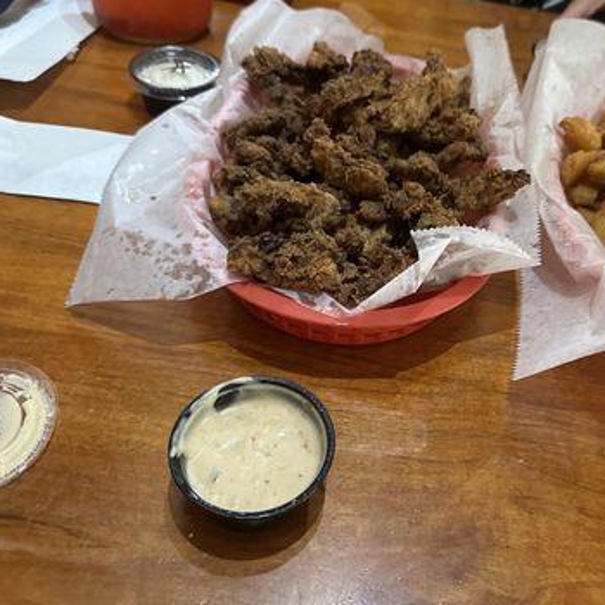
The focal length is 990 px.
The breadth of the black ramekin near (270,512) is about 2.6 inches.
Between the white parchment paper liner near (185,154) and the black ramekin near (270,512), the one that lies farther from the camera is the white parchment paper liner.
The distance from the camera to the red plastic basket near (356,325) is 20.6 inches.
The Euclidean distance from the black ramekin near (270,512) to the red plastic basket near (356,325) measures 4.6 inches.
